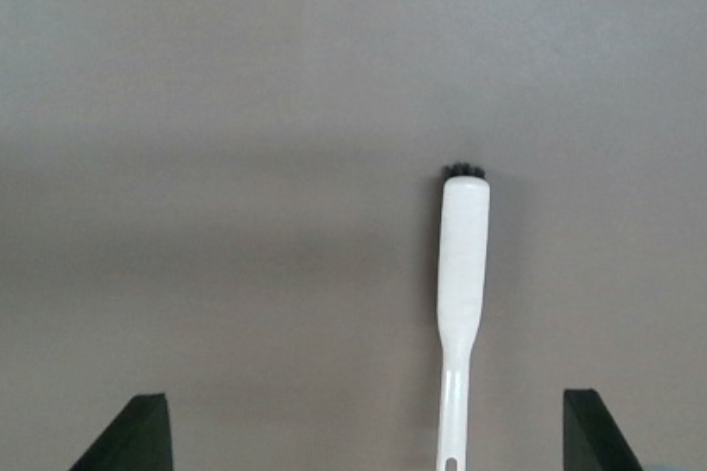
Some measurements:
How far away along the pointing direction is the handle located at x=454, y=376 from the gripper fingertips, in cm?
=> About 38.1 cm along the axis.
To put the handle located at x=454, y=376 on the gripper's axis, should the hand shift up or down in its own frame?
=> Go down.
